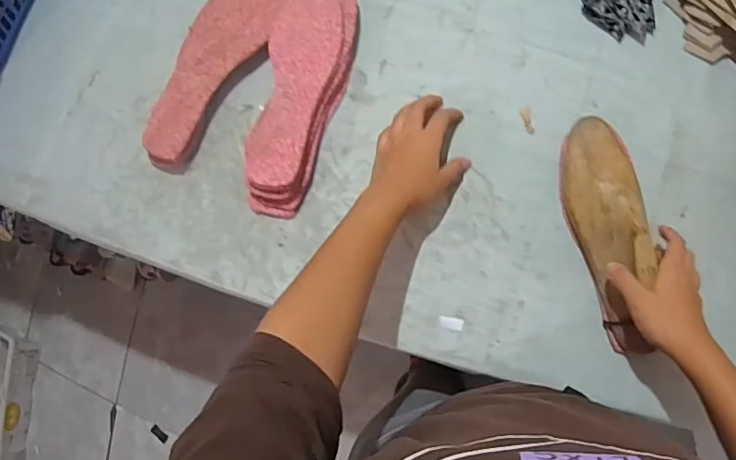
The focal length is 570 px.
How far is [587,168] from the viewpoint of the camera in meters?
0.530

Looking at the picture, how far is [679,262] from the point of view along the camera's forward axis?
1.473ft

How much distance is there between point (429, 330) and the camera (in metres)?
0.554

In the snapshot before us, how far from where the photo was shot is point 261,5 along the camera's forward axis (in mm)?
639

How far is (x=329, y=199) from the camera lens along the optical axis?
0.606 metres

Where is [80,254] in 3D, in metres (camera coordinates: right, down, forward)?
(-0.707, 0.043, 1.252)

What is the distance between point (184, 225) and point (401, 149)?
263 millimetres

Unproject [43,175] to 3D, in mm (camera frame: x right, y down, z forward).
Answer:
(-450, -81, 683)

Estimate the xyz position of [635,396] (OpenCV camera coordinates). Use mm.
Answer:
(261, 166, 499)

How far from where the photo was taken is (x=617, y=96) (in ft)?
1.869

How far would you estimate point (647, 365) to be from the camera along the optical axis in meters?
0.501

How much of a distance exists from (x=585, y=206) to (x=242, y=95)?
0.406 metres

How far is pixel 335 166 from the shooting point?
61.2 centimetres

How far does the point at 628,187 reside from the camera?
19.76 inches

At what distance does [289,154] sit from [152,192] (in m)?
0.190

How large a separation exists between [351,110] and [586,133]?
0.253 metres

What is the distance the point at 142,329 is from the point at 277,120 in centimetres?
103.1
